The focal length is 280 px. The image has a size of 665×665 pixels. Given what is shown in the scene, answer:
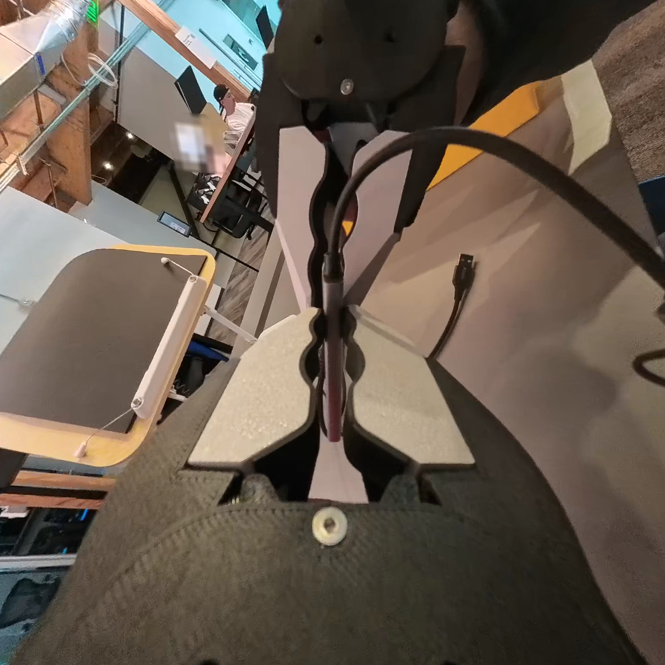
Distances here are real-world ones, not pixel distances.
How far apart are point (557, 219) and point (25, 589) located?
695.7 centimetres

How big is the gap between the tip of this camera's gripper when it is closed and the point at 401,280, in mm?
201

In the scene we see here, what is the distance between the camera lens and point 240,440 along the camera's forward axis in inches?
2.66

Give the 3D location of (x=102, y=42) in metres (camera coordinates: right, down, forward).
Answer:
(-3.768, -4.756, 4.574)

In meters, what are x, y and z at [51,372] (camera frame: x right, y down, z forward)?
(-0.398, 0.057, 0.396)

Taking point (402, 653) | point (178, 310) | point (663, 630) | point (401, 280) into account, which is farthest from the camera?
point (178, 310)

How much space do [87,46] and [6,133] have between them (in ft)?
5.14

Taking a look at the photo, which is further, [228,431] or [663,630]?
[663,630]

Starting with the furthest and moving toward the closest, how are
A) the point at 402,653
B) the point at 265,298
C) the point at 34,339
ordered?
the point at 265,298 → the point at 34,339 → the point at 402,653

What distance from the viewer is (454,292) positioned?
24.7cm

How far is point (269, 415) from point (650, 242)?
23.1 centimetres

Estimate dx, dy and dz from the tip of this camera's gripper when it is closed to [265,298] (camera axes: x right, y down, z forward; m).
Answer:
(-0.169, -0.075, 0.557)

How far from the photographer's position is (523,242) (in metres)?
0.22

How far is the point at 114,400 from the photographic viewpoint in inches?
14.19

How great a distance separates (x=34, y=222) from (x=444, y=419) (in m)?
5.50

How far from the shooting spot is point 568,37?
6.02 inches

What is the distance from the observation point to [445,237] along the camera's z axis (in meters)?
0.29

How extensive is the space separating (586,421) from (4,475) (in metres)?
1.89

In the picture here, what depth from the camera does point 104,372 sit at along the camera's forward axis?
0.38m

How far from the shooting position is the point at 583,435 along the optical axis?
15.3cm

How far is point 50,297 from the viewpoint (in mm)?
500

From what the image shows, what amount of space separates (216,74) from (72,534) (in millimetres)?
7335

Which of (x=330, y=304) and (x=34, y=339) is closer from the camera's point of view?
(x=330, y=304)

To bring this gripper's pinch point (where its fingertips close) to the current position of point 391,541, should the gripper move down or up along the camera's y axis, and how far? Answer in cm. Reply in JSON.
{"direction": "down", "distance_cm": 4.6}

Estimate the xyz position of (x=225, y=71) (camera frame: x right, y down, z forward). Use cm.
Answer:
(-138.3, -338.9, 362.4)

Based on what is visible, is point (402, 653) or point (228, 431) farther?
point (228, 431)

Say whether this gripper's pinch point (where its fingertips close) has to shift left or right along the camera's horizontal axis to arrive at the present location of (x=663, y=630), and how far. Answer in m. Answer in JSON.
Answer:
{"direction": "right", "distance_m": 0.133}
